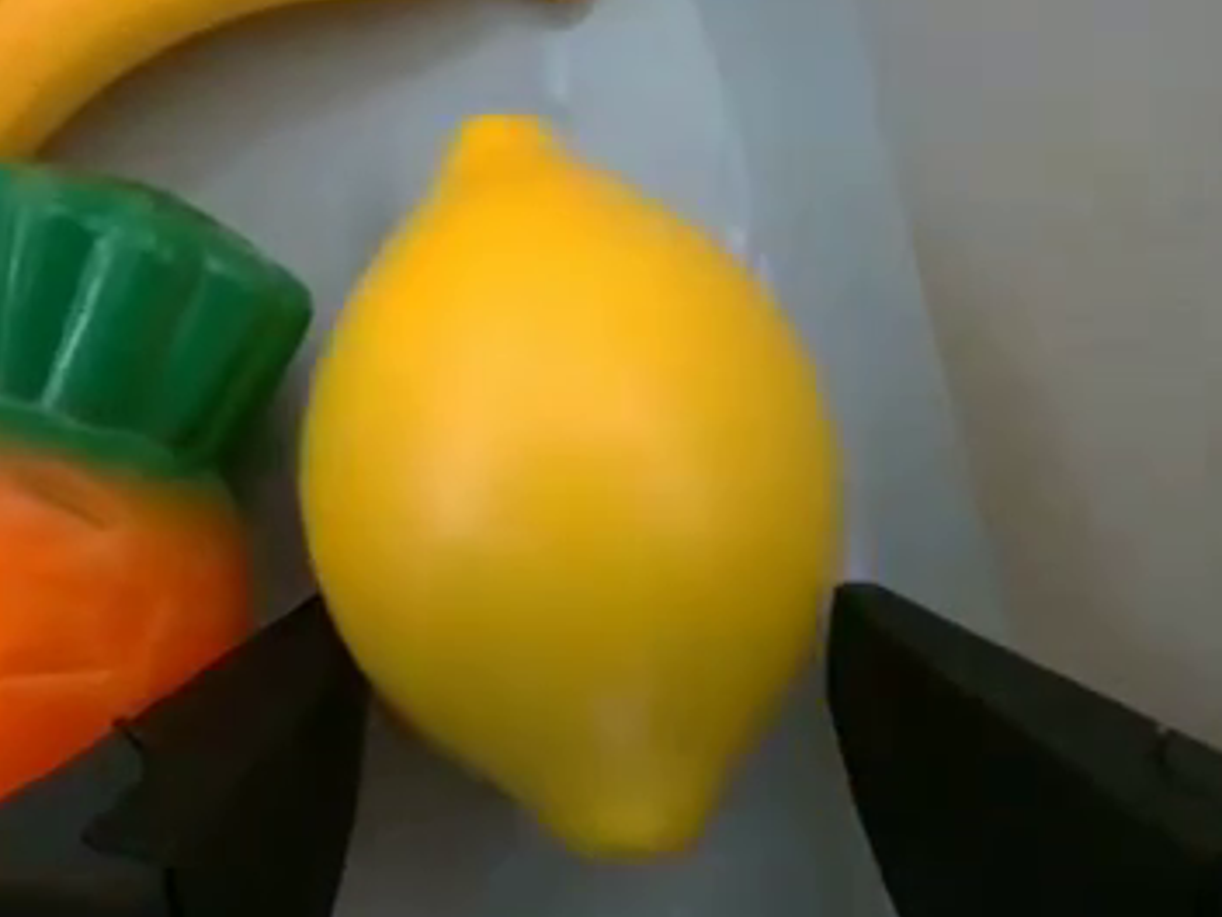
**Were the carrot swapped with the yellow lemon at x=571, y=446, would the carrot move toward the left side of the frame?**
No.

**In 'from the camera, the carrot is on the ___ of the yellow lemon', which option is correct, right or left?**
Left.

